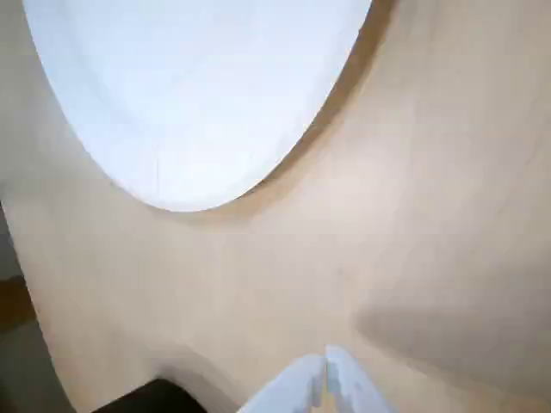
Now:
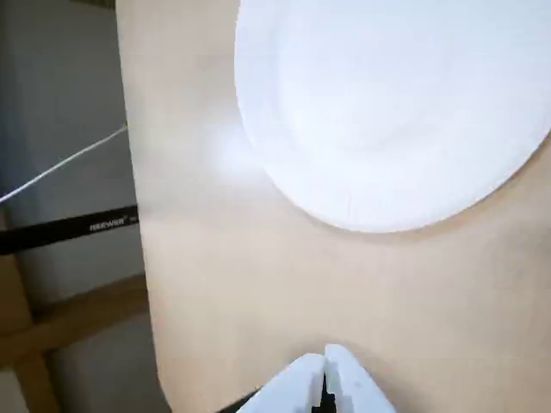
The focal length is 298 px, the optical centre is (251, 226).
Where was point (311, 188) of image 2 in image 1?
[129, 154]
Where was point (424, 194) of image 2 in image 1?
[233, 157]
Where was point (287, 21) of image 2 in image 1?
out of view
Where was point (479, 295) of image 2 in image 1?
[312, 292]
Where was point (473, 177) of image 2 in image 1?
[279, 128]
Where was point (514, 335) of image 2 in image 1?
[354, 345]
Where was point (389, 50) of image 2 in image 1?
out of view
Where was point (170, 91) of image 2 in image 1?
out of view
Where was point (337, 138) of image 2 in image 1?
[146, 81]
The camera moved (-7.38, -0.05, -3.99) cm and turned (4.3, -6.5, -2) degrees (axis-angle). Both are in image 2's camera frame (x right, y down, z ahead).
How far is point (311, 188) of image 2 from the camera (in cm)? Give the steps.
In image 1: (129, 154)
Lens distortion: small
Without the rotation = (129, 154) rotated by (-4.3, 6.5, 2) degrees = (170, 176)
Parallax in x = 170 - 311 = -141 px
Pixels from centre = 170 - 251 = -81 px
Depth = (focal length · move right - pixels from centre · move ahead) / parallax = (298 · (-7.38) - (-81) · (-3.99)) / (-141) = (-2199.24 - 323.19) / (-141) = -2522.43 / (-141) = 17.9 cm
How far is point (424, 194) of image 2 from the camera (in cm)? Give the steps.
In image 1: (233, 157)
Lens distortion: small
Without the rotation = (233, 157) rotated by (-4.3, 6.5, 2) degrees = (269, 180)
Parallax in x = 269 - 424 = -155 px
Pixels from centre = 269 - 251 = 18 px
Depth = (focal length · move right - pixels from centre · move ahead) / parallax = (298 · (-7.38) - 18 · (-3.99)) / (-155) = (-2199.24 - (-71.82)) / (-155) = -2127.42 / (-155) = 13.7 cm
